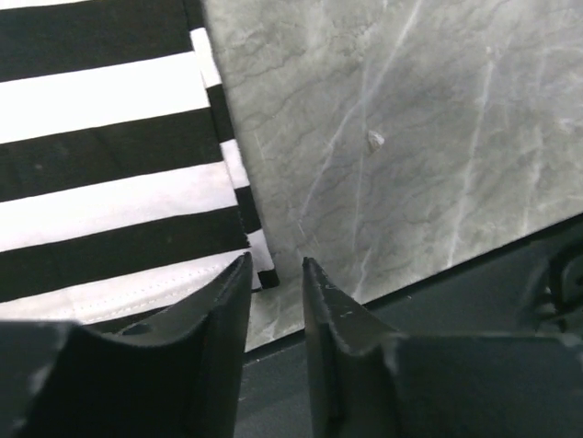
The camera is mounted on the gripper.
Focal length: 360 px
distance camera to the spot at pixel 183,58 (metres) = 0.126
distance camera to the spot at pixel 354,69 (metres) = 0.138
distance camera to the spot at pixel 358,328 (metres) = 0.077
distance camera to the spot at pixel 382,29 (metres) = 0.135
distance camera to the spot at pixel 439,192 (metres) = 0.162
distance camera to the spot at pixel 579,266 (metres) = 0.178
